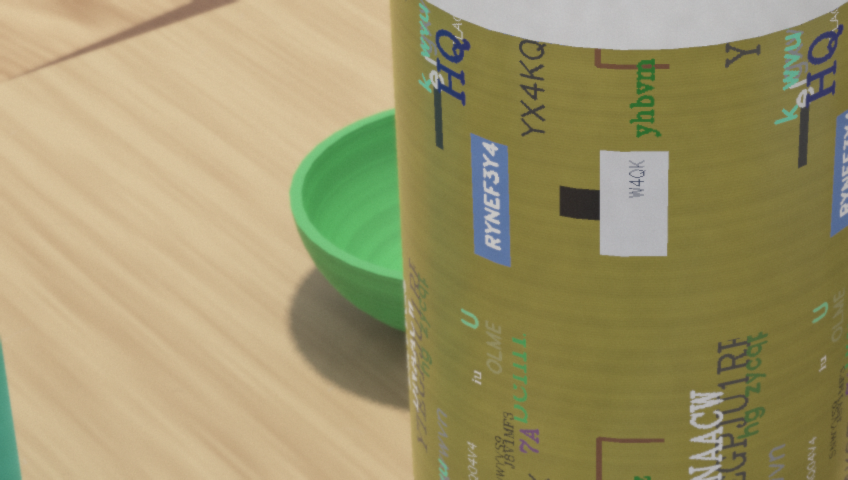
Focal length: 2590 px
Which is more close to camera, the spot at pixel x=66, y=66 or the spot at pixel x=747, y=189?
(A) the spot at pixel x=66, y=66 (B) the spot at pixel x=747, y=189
B
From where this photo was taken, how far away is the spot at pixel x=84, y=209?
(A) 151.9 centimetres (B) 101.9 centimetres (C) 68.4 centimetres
C
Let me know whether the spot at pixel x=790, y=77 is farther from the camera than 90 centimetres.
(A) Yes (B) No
B
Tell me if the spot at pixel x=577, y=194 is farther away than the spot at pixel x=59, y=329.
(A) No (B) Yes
A
